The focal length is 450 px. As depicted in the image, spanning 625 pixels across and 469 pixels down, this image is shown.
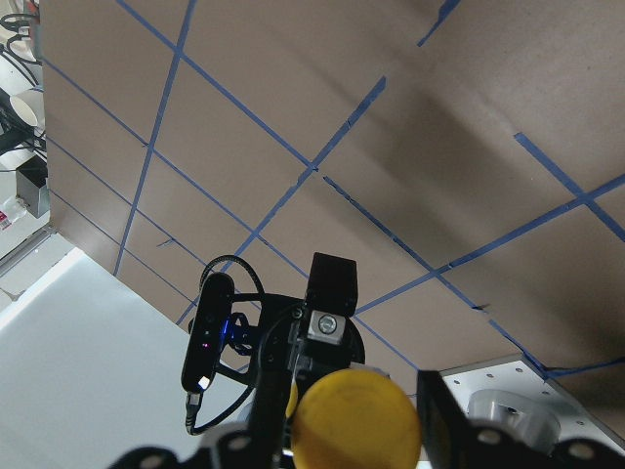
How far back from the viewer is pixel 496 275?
0.61 meters

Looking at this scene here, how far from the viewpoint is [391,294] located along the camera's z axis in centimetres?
76.0

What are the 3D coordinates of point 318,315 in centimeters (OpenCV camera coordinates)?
(0.2, 4.3, 24.0)

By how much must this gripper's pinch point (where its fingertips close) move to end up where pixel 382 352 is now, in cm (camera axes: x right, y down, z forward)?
(12.3, 17.6, 74.1)

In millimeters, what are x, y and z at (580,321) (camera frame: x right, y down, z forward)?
(351, 115, 597)

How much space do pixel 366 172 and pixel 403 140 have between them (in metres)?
0.08

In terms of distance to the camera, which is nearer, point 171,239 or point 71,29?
point 71,29

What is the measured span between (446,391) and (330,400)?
36mm

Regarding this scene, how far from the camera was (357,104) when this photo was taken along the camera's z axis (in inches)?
21.03

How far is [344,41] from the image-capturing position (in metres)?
0.49

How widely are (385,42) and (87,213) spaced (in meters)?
0.95

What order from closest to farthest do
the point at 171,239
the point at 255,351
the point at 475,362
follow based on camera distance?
the point at 255,351
the point at 475,362
the point at 171,239

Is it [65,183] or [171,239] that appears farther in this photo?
[65,183]

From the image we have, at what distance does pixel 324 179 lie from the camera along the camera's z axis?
648 millimetres

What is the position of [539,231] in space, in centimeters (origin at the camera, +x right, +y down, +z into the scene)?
(26.3, -0.4, 53.2)

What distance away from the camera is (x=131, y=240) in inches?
44.64

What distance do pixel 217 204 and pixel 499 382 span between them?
0.58 meters

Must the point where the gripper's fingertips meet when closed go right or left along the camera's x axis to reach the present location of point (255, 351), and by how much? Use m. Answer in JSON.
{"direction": "left", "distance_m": 0.056}

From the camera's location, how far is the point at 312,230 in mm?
744

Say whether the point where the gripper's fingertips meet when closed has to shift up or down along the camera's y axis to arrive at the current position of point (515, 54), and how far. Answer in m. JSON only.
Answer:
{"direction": "up", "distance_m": 0.223}

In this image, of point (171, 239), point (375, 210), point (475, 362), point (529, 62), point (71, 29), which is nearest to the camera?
point (529, 62)

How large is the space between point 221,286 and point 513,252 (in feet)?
1.30

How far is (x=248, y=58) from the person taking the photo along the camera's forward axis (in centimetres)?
56.6

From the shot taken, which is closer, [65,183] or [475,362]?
[475,362]

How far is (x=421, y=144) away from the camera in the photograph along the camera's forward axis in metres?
0.53

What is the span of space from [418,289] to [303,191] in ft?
0.78

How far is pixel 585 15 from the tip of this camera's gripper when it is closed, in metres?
0.38
